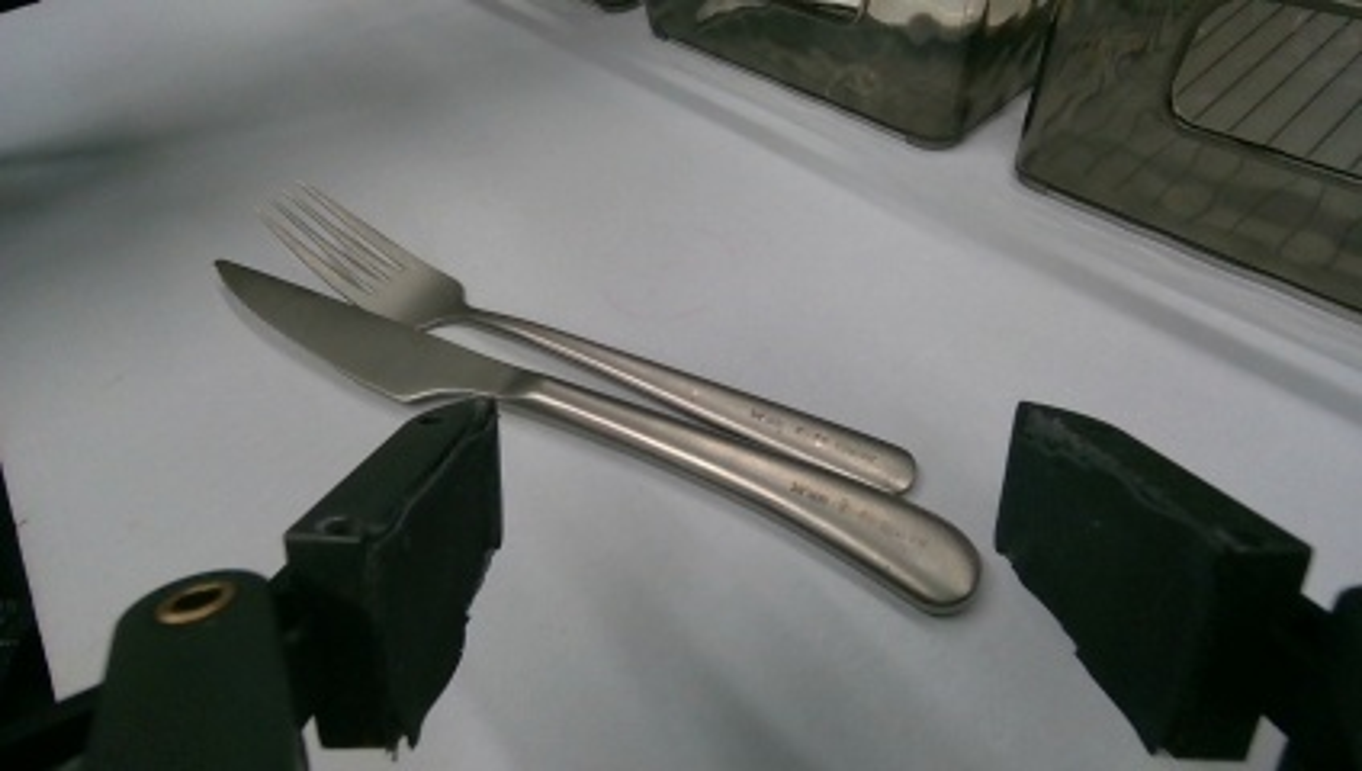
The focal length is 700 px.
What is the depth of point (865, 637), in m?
0.128
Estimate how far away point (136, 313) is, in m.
0.218
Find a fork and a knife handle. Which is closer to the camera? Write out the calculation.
Fork: pixel (380, 277), depth ≈ 21.1 cm
Knife handle: pixel (894, 541), depth ≈ 13.7 cm
Comparison: 13.7 < 21.1
Answer: knife handle
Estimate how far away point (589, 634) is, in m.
0.135
